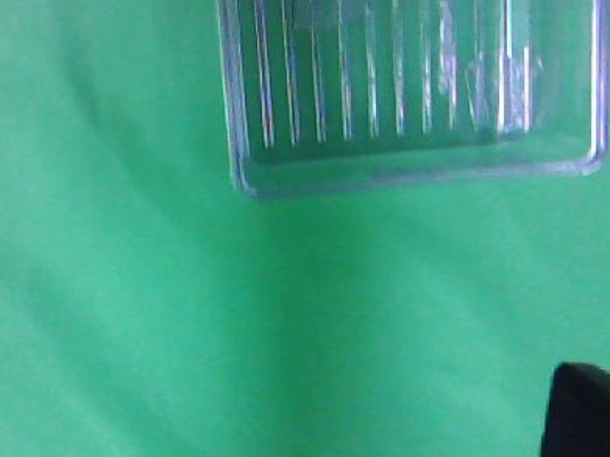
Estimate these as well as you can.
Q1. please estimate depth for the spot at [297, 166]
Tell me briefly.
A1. The camera is 32.0 cm from the spot at [297, 166].

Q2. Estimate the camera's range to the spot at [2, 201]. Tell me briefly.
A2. The spot at [2, 201] sits about 30.6 cm away.

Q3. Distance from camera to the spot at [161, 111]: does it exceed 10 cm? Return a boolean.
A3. True

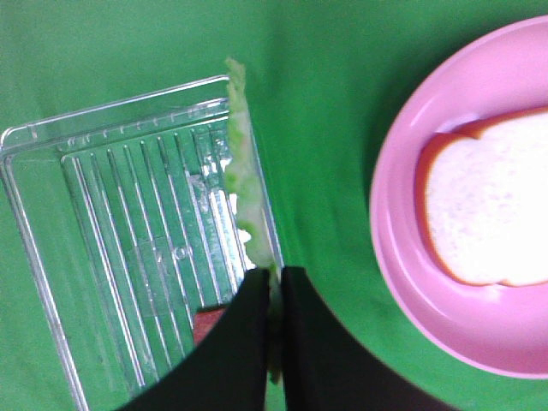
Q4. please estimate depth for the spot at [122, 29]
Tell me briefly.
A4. The camera is 25.7 cm from the spot at [122, 29].

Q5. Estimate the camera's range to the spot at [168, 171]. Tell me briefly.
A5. The spot at [168, 171] sits about 27.0 cm away.

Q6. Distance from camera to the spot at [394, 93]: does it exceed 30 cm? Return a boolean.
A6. False

